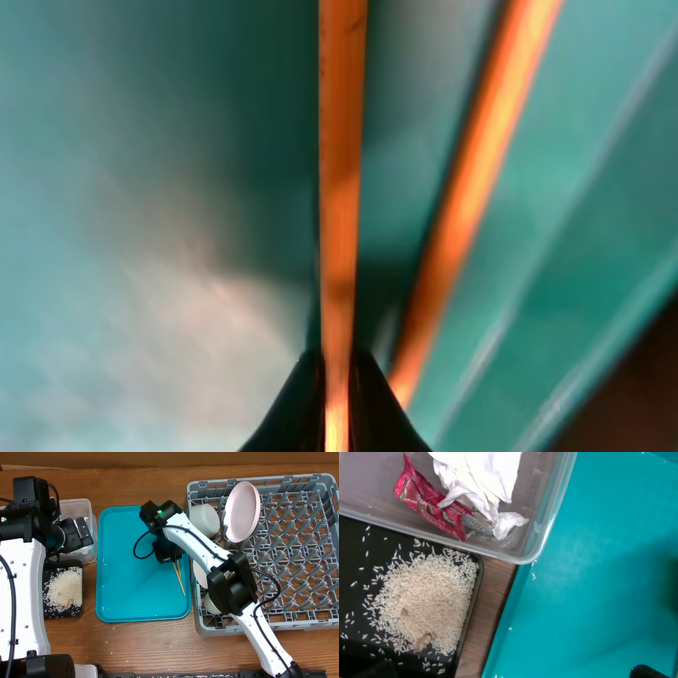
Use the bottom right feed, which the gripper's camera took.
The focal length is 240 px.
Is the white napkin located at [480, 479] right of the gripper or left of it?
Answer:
left
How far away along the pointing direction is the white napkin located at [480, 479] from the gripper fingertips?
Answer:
0.211 meters
